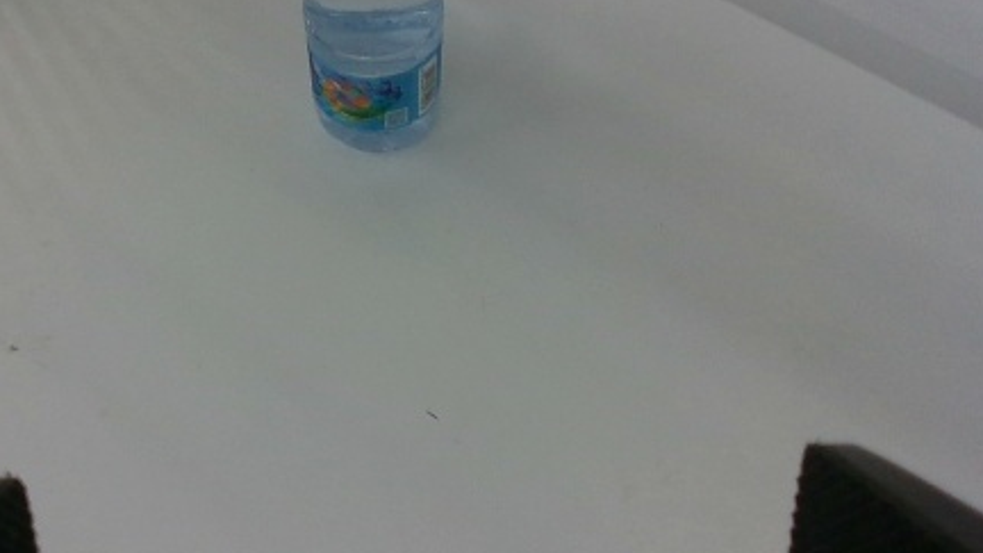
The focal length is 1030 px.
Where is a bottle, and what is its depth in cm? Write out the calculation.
Pixel: (374, 19)
Edge pixels: (303, 14), (442, 14)
Span in the image = 442 − 303 = 139 px
Actual span ≈ 6.6 cm
Depth = focal length × actual span ÷ span in the image = 1030 × 6.6 ÷ 139 = 48.9 cm
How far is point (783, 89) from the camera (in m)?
0.565
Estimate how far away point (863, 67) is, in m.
0.634
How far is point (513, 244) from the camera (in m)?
0.512
